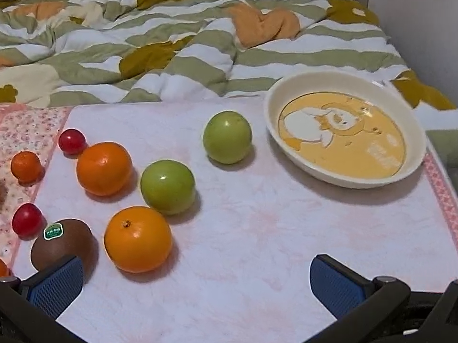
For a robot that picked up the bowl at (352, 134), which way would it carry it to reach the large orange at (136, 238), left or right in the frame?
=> left
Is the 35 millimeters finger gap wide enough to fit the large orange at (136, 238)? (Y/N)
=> N
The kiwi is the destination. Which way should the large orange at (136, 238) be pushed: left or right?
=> left
